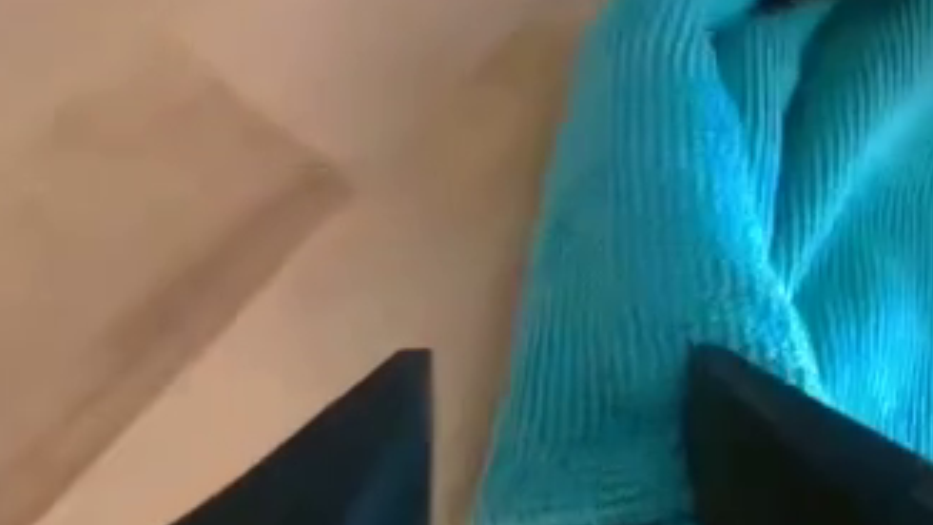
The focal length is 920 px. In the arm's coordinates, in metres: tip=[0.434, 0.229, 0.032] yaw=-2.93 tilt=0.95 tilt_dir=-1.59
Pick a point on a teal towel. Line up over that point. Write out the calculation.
Teal towel: pixel (843, 198)
Going straight down, the gripper lands at: (541, 405)
Gap right in the picture ≈ 0.059 m
Gap up in the picture ≈ 0.047 m
Picture right, in the arm's axes = (cos(yaw), sin(yaw)) = (cos(-2.93), sin(-2.93)) = (-0.978, -0.210)
Picture up, in the arm's axes = (-sin(yaw), cos(yaw)) = (0.210, -0.978)
Move = gap right × picture right + gap up × picture up = 0.059 × (-0.978, -0.210) + 0.047 × (0.210, -0.978) = (-0.048, -0.058) m
Target = tip + move = (0.434, 0.229) + (-0.048, -0.058) = (0.386, 0.171) m
Distance to move = √((-0.048)² + (-0.058)²) = 0.075 m
Lined up before the move (within 0.02 m)? 0.075 ≥ 0.02, so no
